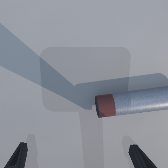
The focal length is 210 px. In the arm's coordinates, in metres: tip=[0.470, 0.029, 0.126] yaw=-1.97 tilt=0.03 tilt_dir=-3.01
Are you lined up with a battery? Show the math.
Battery: pixel (139, 101)
Spot straight below the gripper: (75, 122)
Gap right in the picture ≈ 0.046 m
Gap up in the picture ≈ 0.035 m
Picture right, in the arm's axes = (cos(yaw), sin(yaw)) = (cos(-1.97), sin(-1.97)) = (-0.389, -0.921)
Picture up, in the arm's axes = (-sin(yaw), cos(yaw)) = (0.921, -0.389)
Move = gap right × picture right + gap up × picture up = 0.046 × (-0.389, -0.921) + 0.035 × (0.921, -0.389) = (0.014, -0.056) m
Target = tip + move = (0.470, 0.029) + (0.014, -0.056) = (0.484, -0.027) m
Length of the move = √(0.014² + (-0.056)²) = 0.058 m
Lined up (within 0.02 m)? 0.058 ≥ 0.02, so no
